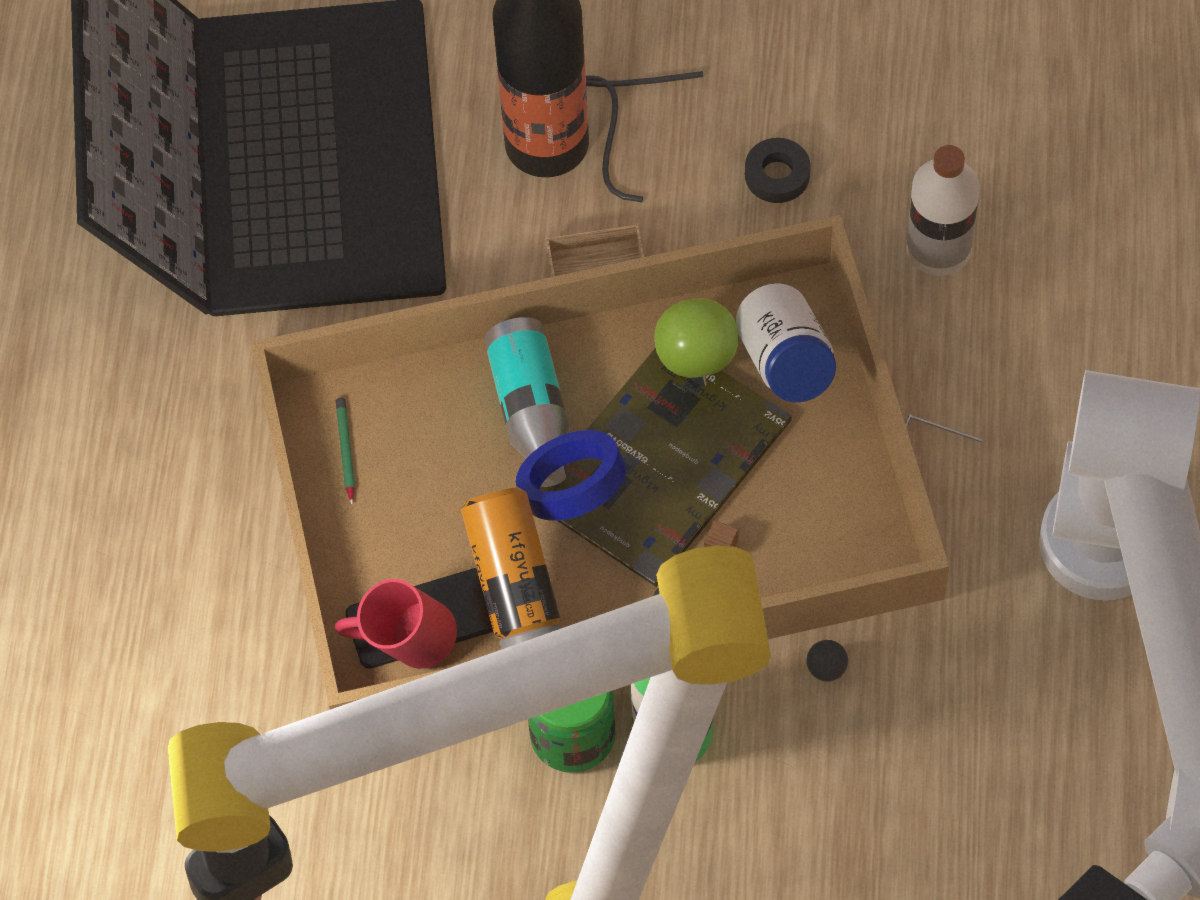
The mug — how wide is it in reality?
0.10 m.
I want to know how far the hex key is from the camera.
3.45 m.
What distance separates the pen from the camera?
3.45 m.
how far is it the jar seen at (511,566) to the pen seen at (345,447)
0.27 m.
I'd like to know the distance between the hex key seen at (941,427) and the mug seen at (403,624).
0.57 m.
